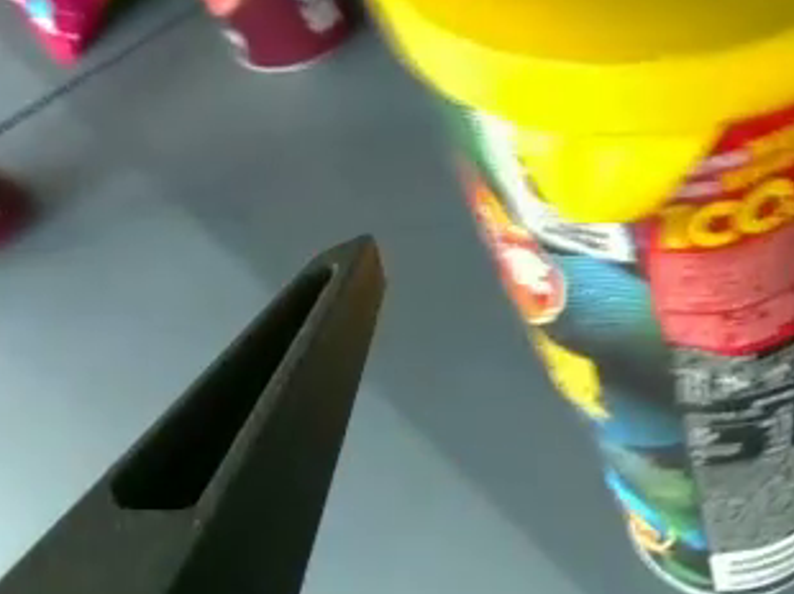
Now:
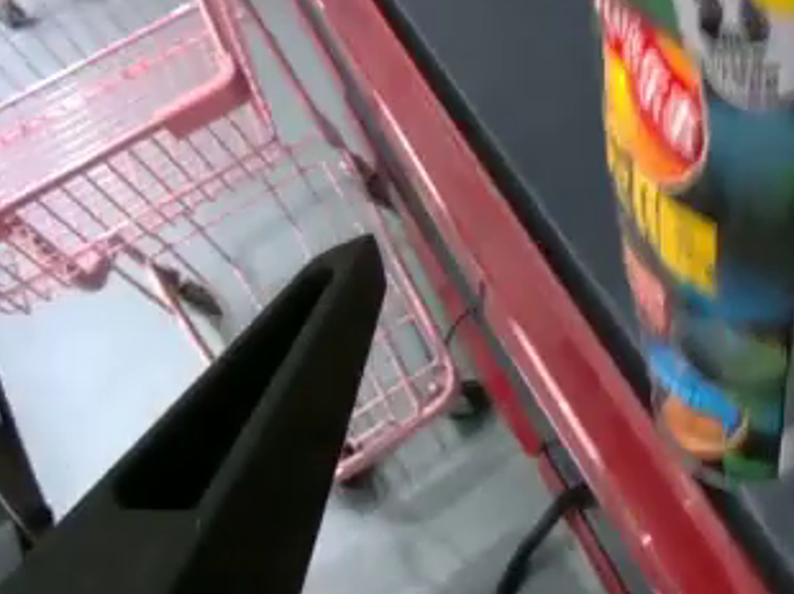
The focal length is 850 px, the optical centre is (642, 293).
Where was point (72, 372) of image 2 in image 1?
out of view
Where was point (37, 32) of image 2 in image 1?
out of view
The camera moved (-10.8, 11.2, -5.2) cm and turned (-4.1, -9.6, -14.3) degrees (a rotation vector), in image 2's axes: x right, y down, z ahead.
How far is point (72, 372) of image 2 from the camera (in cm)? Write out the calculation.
Match in image 1: out of view, so can't triangulate
Depth ≈ 156.4 cm
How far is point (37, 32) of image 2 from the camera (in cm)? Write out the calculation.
Match in image 1: out of view, so can't triangulate
Depth ≈ 217.5 cm
